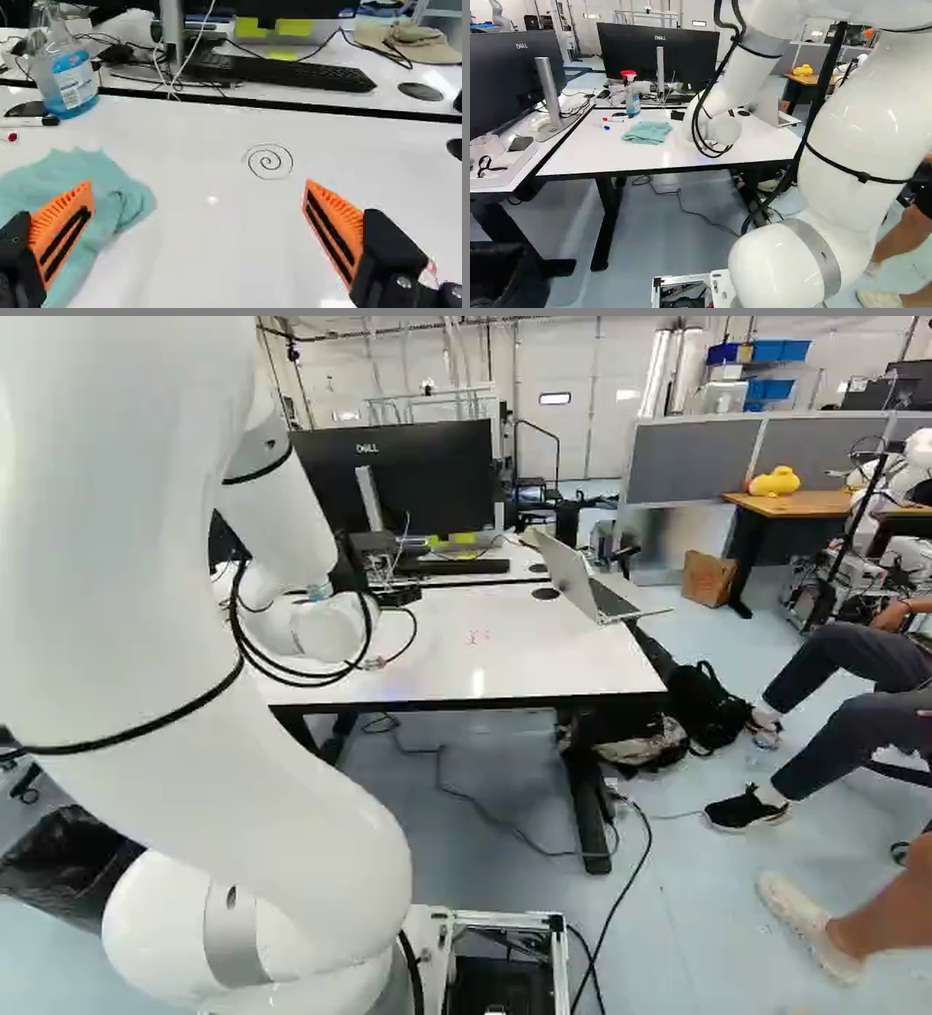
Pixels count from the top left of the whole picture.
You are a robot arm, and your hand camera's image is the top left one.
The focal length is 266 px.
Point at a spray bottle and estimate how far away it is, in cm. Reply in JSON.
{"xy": [70, 70], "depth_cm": 48.4}
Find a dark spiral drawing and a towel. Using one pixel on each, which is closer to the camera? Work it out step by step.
Dark spiral drawing: pixel (269, 160), depth: about 42.7 cm
Towel: pixel (108, 197), depth: about 30.2 cm
Compare the depths: 30.2 < 42.7
Answer: towel
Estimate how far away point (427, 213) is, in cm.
34.3
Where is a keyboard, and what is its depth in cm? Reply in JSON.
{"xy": [303, 72], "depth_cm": 62.6}
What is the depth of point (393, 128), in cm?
50.1
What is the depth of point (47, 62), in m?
0.464
